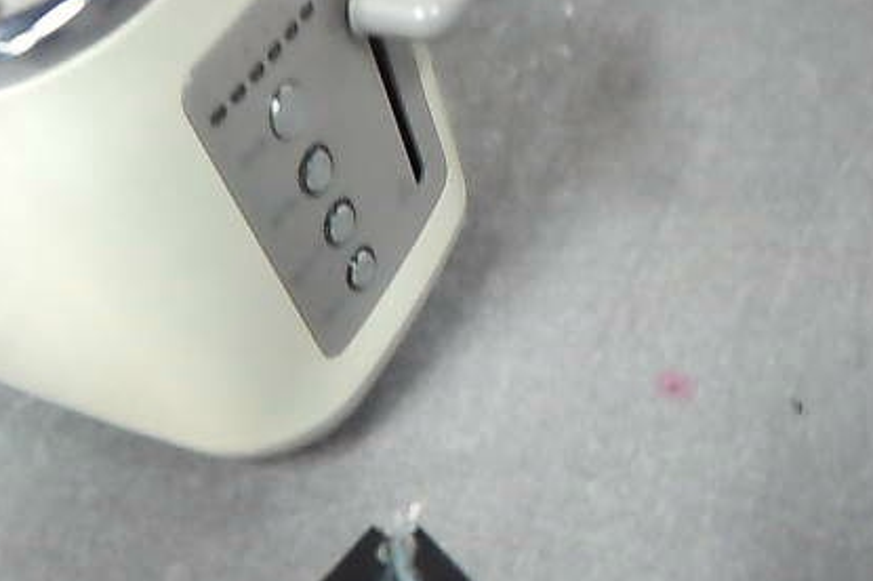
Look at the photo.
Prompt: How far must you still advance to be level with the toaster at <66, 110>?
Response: Approx. 87 mm

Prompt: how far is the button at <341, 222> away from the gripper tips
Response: Approx. 153 mm

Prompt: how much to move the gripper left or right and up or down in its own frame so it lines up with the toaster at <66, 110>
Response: Left: 71 mm / up: 50 mm

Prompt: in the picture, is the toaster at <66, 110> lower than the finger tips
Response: No

